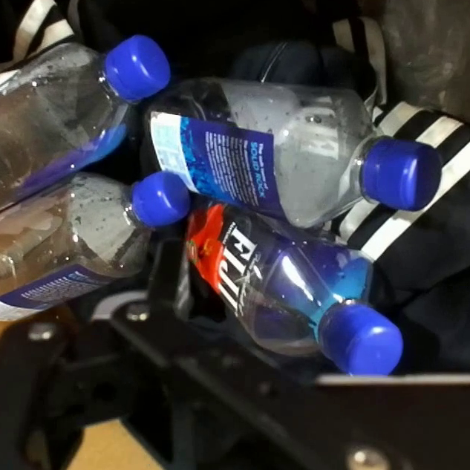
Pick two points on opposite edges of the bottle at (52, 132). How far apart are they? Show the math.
Actual size ≈ 6.3 cm
Edges: (12, 73), (78, 169)
Size in the image = √((78 - 12)² + (169 - 73)²) = 116 px
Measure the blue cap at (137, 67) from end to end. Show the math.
Actual size ≈ 3.3 cm
Edges: (109, 83), (163, 53)
Size in the image = √((163 - 109)² + (83 - 53)²) = 62 px
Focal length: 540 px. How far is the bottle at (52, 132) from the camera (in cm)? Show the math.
Distance from the camera = focal length × actual size / size in the image = 540 × 6.3 / 116 = 29.3 cm
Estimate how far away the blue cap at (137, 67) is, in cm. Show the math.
Distance from the camera = focal length × actual size / size in the image = 540 × 3.3 / 62 = 28.7 cm
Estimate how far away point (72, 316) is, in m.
0.495
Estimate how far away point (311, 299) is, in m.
0.261
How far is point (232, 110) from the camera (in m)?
0.280
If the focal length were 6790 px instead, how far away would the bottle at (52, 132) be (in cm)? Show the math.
Distance from the camera = focal length × actual size / size in the image = 6790 × 6.3 / 116 = 368.8 cm
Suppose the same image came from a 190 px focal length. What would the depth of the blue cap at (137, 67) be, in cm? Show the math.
Distance from the camera = focal length × actual size / size in the image = 190 × 3.3 / 62 = 10.1 cm
